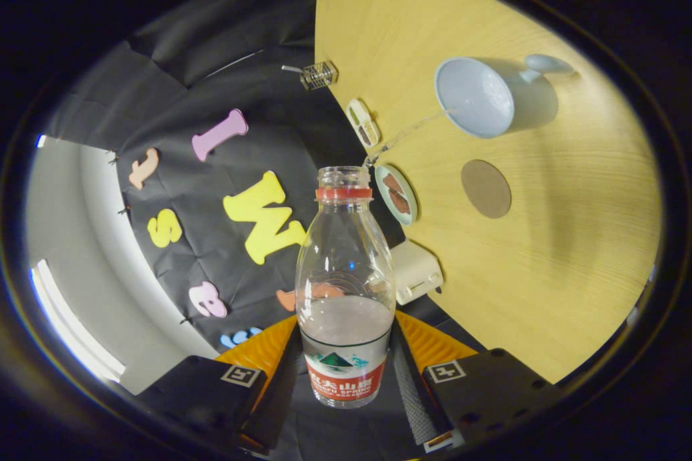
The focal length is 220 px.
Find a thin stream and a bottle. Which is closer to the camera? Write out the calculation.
Thin stream: pixel (407, 133), depth ≈ 39.8 cm
Bottle: pixel (345, 288), depth ≈ 10.1 cm
Comparison: 10.1 < 39.8
Closer to the camera: bottle
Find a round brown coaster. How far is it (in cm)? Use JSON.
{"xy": [486, 188], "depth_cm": 26.4}
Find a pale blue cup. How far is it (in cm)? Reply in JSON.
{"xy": [483, 98], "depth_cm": 9.6}
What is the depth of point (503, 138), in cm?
18.3
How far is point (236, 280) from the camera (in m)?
0.932
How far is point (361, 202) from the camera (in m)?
0.109
